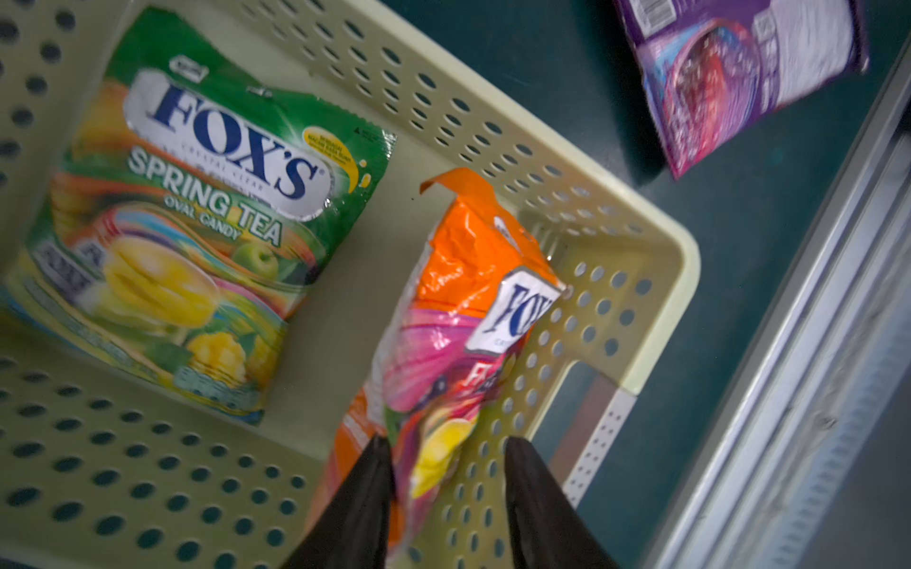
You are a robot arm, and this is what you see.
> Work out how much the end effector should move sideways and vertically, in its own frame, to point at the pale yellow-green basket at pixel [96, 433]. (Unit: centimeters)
Left 16.1 cm / down 3.7 cm
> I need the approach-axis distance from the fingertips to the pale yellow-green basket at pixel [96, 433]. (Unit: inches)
Approx. 1.4 in
